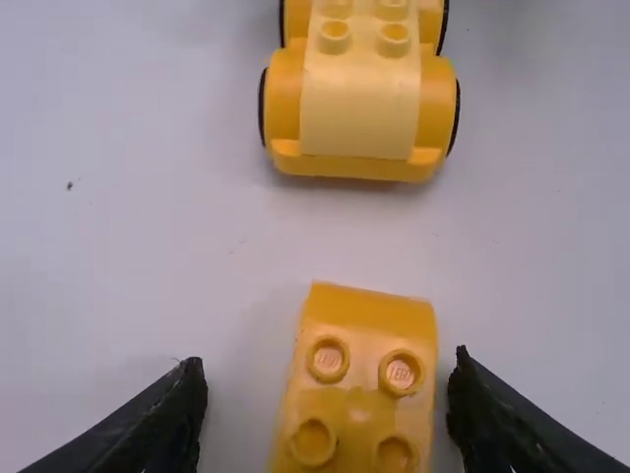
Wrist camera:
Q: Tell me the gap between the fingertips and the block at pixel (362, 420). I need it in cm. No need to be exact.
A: Close to 2 cm.
